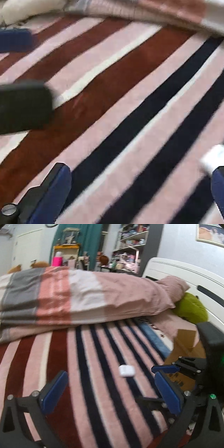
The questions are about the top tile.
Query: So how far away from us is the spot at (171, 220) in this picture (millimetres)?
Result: The camera is 219 millimetres from the spot at (171, 220).
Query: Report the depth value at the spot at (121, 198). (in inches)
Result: I'd estimate 9.7 inches.
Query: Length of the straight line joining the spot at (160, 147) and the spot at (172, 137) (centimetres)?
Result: I'd say 2.3 centimetres.
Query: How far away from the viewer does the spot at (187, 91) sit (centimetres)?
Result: Around 33.6 centimetres.
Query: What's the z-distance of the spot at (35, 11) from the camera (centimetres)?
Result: 57.3 centimetres from the camera.
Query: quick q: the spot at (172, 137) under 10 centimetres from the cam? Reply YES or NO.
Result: NO
